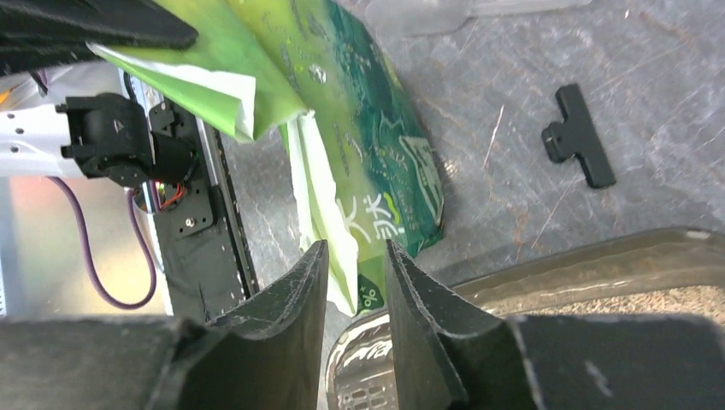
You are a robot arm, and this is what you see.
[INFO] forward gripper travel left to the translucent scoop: 351 millimetres
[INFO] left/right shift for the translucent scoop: right 48 millimetres
